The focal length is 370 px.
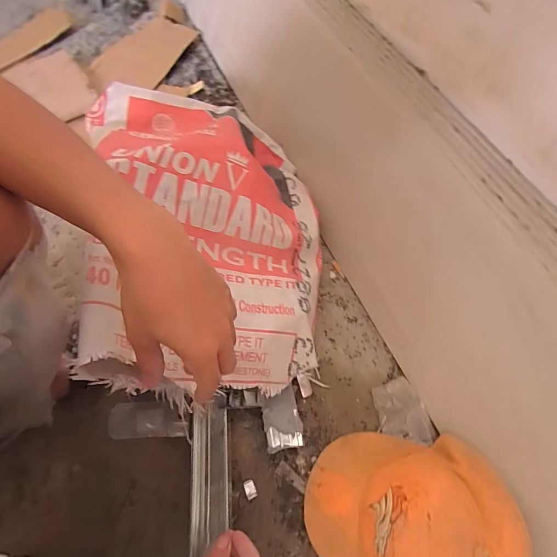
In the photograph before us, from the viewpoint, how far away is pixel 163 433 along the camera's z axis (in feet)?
1.774

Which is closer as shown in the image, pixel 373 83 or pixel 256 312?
pixel 256 312

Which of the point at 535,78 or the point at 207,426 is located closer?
the point at 535,78

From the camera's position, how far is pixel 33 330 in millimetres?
333

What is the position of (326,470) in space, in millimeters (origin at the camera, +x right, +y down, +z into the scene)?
(65, 258, 504)

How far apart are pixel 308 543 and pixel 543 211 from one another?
0.483 m

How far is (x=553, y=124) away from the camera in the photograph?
0.371 metres

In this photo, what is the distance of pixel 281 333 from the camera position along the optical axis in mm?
499

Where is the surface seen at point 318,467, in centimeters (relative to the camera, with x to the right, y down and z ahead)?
(5.4, 25.9, 51.2)

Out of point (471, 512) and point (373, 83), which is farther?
point (373, 83)

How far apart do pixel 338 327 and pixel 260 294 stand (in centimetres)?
15.8

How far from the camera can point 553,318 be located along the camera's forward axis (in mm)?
369

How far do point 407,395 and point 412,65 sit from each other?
18.09 inches

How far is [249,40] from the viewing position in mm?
874

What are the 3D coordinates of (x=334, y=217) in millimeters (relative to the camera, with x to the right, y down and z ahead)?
(103, -112, 688)

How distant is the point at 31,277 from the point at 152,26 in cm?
101.1

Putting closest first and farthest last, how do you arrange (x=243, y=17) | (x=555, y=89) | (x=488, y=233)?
(x=555, y=89), (x=488, y=233), (x=243, y=17)

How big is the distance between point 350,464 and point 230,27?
0.969 m

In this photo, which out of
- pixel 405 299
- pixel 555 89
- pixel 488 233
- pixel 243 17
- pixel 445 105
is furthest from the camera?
pixel 243 17

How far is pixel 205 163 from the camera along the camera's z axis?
1.719ft

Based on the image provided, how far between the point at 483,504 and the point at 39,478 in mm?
579

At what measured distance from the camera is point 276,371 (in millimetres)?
499

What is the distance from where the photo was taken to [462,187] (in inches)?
17.71
